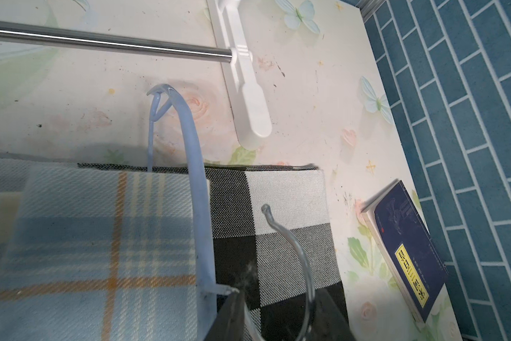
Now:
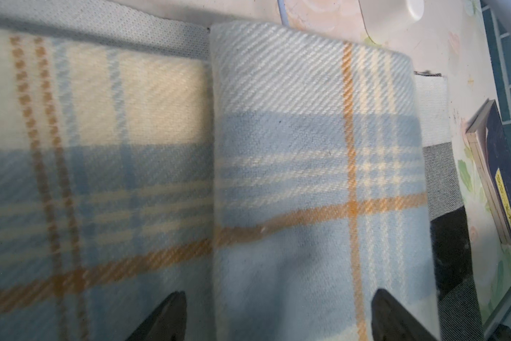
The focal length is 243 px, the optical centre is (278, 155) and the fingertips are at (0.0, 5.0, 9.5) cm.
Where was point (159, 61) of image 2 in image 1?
[8, 197]
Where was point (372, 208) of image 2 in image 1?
[129, 284]
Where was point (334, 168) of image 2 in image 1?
[97, 253]
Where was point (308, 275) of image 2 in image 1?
[59, 331]
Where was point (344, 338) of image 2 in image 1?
out of view
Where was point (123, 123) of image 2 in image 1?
out of view
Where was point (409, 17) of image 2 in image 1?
[256, 136]
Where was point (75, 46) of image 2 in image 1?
out of view
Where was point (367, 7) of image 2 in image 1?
[238, 126]
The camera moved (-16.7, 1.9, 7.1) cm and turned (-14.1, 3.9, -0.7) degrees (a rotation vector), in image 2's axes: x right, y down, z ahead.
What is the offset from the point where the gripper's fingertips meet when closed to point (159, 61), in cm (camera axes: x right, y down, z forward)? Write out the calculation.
In image 1: (8, 197)
Lens distortion: small
Without the rotation = (8, 197) rotated by (14.1, -3.9, 0.7) degrees = (-29, 134)
Shift in x = -29 - 159 = -188 px
Pixels from centre = -29 - 278 = -307 px
Depth = (focal length · move right - pixels from centre · move ahead) / shift = (243 · (-16.7) - (-307) · 7.1) / (-188) = (-4058.1 - (-2179.7)) / (-188) = -1878.4 / (-188) = 10.0 cm
Right of the camera ≈ -4.9 cm
Down from the camera ≈ -3.6 cm
Offset = (right, down, depth) - fingertips = (-4.9, -3.6, 10.0) - (0.0, 5.0, 9.5) = (-4.9, -8.6, 0.5) cm
Between the fingers? no
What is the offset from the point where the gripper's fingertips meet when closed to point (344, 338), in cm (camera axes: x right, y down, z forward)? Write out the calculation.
In image 1: out of view, so can't triangulate
Estimated depth ≈ 11.9 cm
Right of the camera ≈ 3.3 cm
Down from the camera ≈ 8.3 cm
Offset = (right, down, depth) - fingertips = (3.3, 8.3, 11.9) - (0.0, 5.0, 9.5) = (3.3, 3.3, 2.4) cm
Between the fingers? no
